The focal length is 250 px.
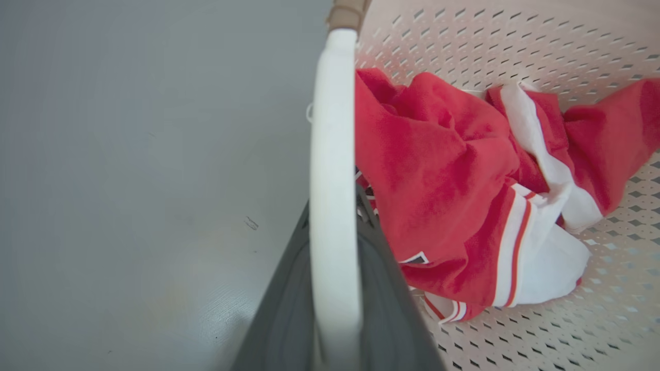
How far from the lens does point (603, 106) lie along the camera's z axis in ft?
0.537

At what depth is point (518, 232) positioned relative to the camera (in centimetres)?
15.1

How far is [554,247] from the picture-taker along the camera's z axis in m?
0.175

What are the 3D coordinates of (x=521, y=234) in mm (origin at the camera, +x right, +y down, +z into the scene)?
(117, 35, 151)

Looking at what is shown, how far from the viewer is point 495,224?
14.8 cm

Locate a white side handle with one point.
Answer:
(333, 128)

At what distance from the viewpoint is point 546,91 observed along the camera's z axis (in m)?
0.182

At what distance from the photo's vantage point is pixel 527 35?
0.493 ft

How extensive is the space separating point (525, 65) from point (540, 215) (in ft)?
0.331

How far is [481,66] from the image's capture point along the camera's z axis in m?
0.167

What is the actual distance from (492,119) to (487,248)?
7.7cm

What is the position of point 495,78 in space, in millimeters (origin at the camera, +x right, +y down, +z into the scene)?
(119, -72, 177)

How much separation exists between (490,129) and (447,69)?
5.8cm

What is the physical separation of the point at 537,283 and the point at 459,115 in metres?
0.134

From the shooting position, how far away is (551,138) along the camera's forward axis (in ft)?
0.568
